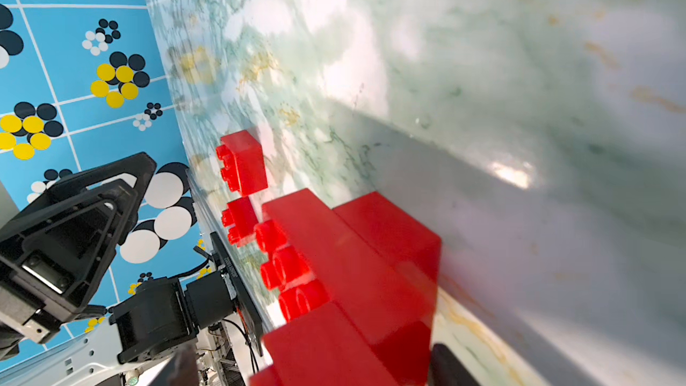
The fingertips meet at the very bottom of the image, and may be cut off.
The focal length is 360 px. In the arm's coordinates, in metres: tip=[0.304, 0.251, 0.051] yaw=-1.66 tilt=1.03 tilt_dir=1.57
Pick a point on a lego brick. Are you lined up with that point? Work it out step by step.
Lego brick: at (241, 156)
Going straight down, the gripper lands at: (424, 293)
Offset right in the picture: about -0.137 m
Offset up in the picture: about -0.019 m (measured parallel to the ground, though from here the point appears above the landing spot)
Picture right, in the arm's axes = (cos(yaw), sin(yaw)) = (cos(-1.66), sin(-1.66)) = (-0.089, -0.996)
Picture up, in the arm's axes = (-sin(yaw), cos(yaw)) = (0.996, -0.089)
Move = offset right * picture right + offset up * picture up = -0.137 * (-0.089, -0.996) + (-0.019) * (0.996, -0.089) = (-0.007, 0.138) m
Goal = tip + move = (0.304, 0.251) + (-0.007, 0.138) = (0.297, 0.389) m
Distance to move = sqrt((-0.007)^2 + 0.138^2) = 0.138 m
Lined up (within 0.02 m)? 0.138 >= 0.02, so no
